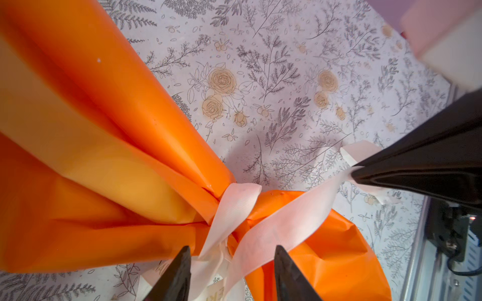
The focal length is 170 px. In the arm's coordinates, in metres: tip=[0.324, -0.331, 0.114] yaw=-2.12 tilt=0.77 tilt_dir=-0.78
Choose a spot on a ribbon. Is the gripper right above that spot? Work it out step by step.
Ribbon: at (234, 206)
Where the gripper would land: (222, 245)
Gap right in the image ~ 0.007 m
Gap up in the image ~ 0.025 m
Image right, in the arm's axes = (cos(yaw), sin(yaw)) = (cos(-2.12), sin(-2.12)) = (-0.522, -0.853)
Image up, in the arm's axes = (-sin(yaw), cos(yaw)) = (0.853, -0.522)
Move = gap right * image right + gap up * image up = 0.007 * (-0.522, -0.853) + 0.025 * (0.853, -0.522) = (0.018, -0.019) m
Goal = tip + move = (0.324, -0.331) + (0.018, -0.019) = (0.342, -0.350) m
Distance to move = sqrt(0.018**2 + (-0.019)**2) = 0.026 m
Lined up (within 0.02 m)? 0.026 >= 0.02, so no
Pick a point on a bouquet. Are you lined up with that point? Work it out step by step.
Bouquet: at (117, 125)
Where the gripper would land: (222, 245)
Gap right in the image ~ -0.070 m
Gap up in the image ~ 0.069 m
Image right, in the arm's axes = (cos(yaw), sin(yaw)) = (cos(-2.12), sin(-2.12)) = (-0.522, -0.853)
Image up, in the arm's axes = (-sin(yaw), cos(yaw)) = (0.853, -0.522)
Move = gap right * image right + gap up * image up = -0.070 * (-0.522, -0.853) + 0.069 * (0.853, -0.522) = (0.095, 0.024) m
Goal = tip + move = (0.324, -0.331) + (0.095, 0.024) = (0.419, -0.307) m
Distance to move = sqrt(0.095**2 + 0.024**2) = 0.098 m
Lined up (within 0.02 m)? 0.098 >= 0.02, so no
